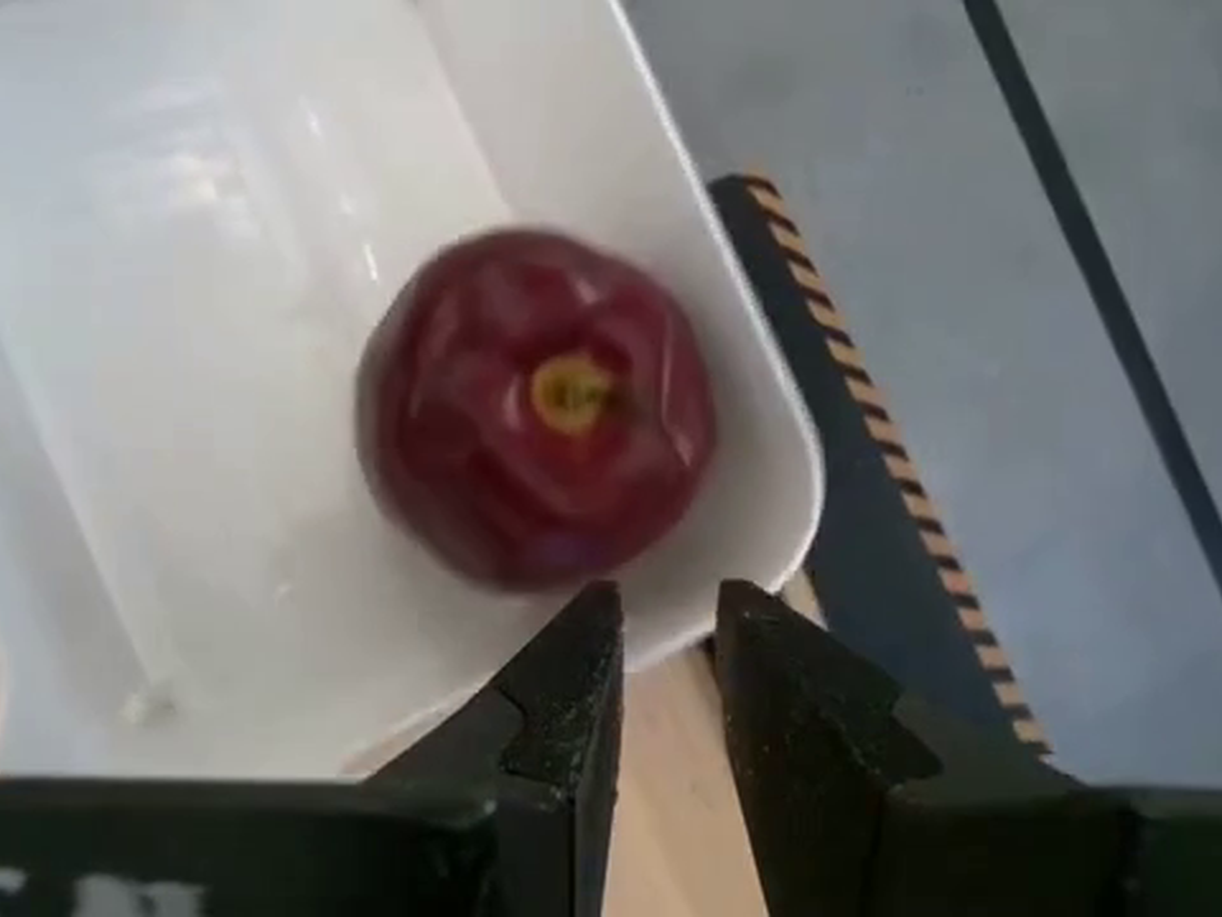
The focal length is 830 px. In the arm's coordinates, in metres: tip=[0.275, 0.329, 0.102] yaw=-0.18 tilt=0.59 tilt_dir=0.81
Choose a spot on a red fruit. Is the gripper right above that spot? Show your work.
Red fruit: pixel (535, 406)
Spot straight below the gripper: (481, 598)
Gap right in the picture ≈ -0.008 m, ignoring height (the point only appears right of the landing spot because of the viewpoint)
Gap up in the picture ≈ 0.033 m
Picture right, in the arm's axes = (cos(yaw), sin(yaw)) = (cos(-0.18), sin(-0.18)) = (0.984, -0.179)
Picture up, in the arm's axes = (-sin(yaw), cos(yaw)) = (0.179, 0.984)
Move = gap right * picture right + gap up * picture up = -0.008 * (0.984, -0.179) + 0.033 * (0.179, 0.984) = (-0.002, 0.034) m
New position = tip + move = (0.275, 0.329) + (-0.002, 0.034) = (0.273, 0.363) m
Distance to move = sqrt((-0.002)^2 + 0.034^2) = 0.034 m
Lined up (within 0.02 m)? 0.034 >= 0.02, so no
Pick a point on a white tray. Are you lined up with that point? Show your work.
White tray: pixel (146, 383)
Spot straight below the gripper: (481, 598)
Gap right in the picture ≈ -0.080 m
Gap up in the picture ≈ 0.050 m
Picture right, in the arm's axes = (cos(yaw), sin(yaw)) = (cos(-0.18), sin(-0.18)) = (0.984, -0.179)
Picture up, in the arm's axes = (-sin(yaw), cos(yaw)) = (0.179, 0.984)
Move = gap right * picture right + gap up * picture up = -0.080 * (0.984, -0.179) + 0.050 * (0.179, 0.984) = (-0.070, 0.064) m
New position = tip + move = (0.275, 0.329) + (-0.070, 0.064) = (0.205, 0.393) m
Distance to move = sqrt((-0.070)^2 + 0.064^2) = 0.095 m
Lined up (within 0.02 m)? 0.095 >= 0.02, so no
